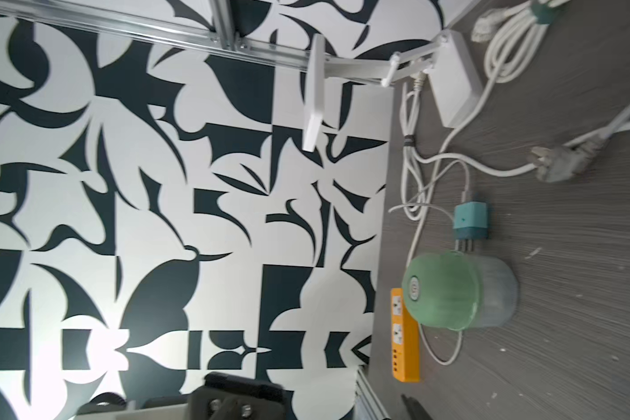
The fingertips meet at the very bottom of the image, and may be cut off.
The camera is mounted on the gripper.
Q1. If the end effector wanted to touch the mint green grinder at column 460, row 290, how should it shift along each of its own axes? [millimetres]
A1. right by 147 mm / down by 104 mm / forward by 208 mm

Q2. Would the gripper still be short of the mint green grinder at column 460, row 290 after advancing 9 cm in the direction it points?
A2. yep

